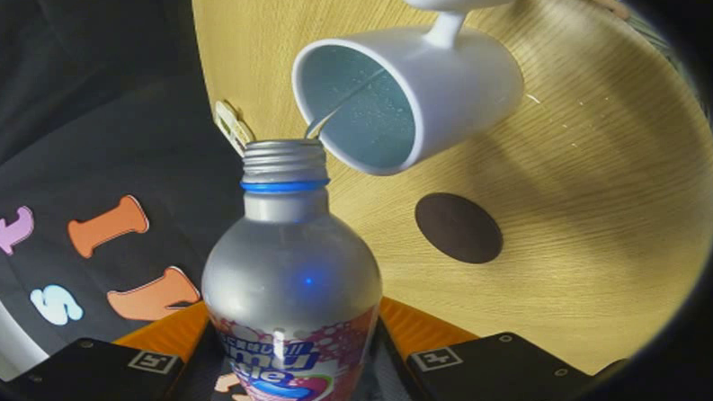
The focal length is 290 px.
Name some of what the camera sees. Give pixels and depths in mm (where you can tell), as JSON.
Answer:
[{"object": "thin stream", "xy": [334, 111]}, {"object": "cup", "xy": [423, 98]}, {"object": "small dark round coaster", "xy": [458, 227]}, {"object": "wooden table", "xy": [601, 201]}, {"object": "bottle", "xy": [289, 282], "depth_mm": 83}]

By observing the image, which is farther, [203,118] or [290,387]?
[203,118]

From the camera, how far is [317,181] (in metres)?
0.096

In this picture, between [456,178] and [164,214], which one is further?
[164,214]

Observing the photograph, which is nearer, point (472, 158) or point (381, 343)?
point (381, 343)

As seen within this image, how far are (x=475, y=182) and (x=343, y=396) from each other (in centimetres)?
16.3

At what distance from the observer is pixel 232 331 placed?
0.277 feet

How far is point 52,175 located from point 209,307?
75.3 cm

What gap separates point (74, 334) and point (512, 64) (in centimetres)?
98.8

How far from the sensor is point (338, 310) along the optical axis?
3.44 inches

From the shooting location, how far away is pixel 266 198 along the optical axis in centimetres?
9.0

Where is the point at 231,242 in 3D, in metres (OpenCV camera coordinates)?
(-0.041, 0.017, 0.092)

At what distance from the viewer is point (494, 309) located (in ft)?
0.802

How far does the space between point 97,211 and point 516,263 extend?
0.766m

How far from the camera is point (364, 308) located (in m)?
0.096

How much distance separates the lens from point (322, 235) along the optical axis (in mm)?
95

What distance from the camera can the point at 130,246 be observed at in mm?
523

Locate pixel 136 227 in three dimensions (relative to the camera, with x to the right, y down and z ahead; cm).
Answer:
(-49.2, 7.4, 53.0)
